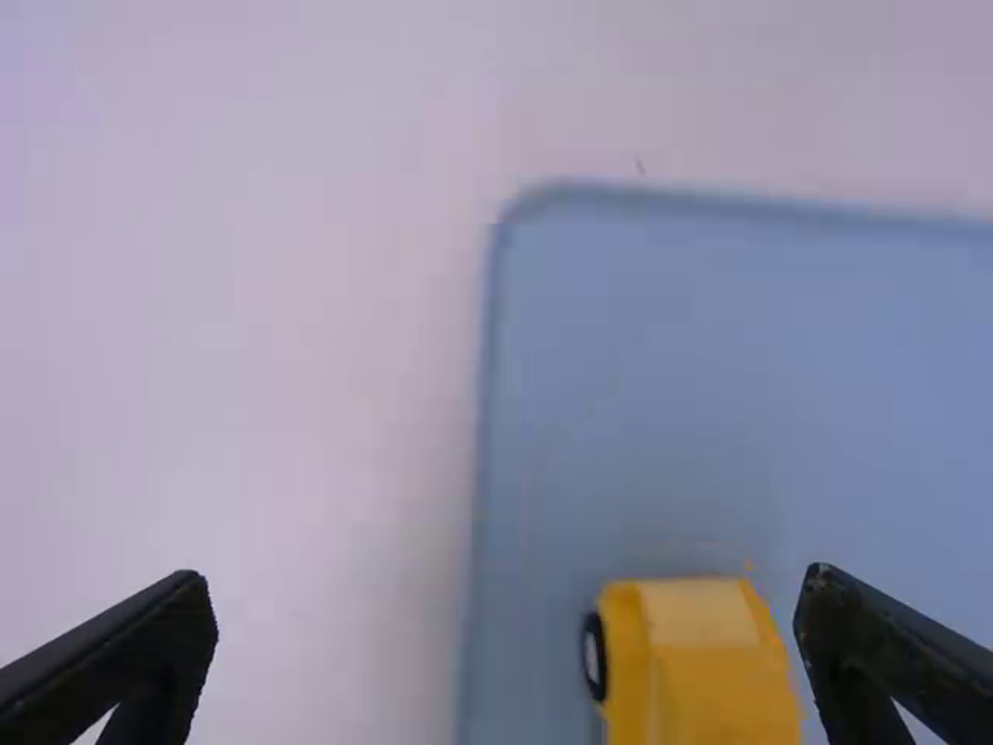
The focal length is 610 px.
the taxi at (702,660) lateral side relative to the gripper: right
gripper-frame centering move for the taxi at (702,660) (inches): right 2.2 / down 2.8
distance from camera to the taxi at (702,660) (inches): 6.6
